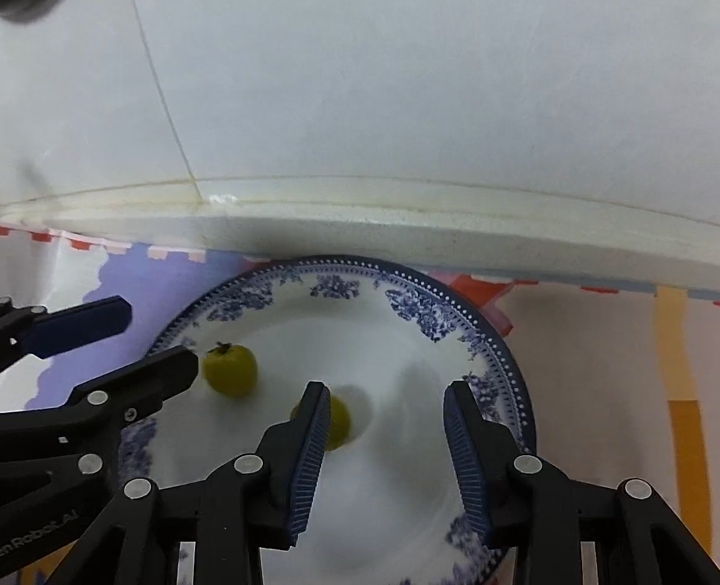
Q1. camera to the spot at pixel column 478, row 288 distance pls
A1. ~214 millimeters

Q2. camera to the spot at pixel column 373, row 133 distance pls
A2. ~187 millimeters

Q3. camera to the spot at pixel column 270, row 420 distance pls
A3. ~185 millimeters

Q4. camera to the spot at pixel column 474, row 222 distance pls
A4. ~202 millimeters

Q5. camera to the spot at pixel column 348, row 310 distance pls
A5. ~219 millimeters

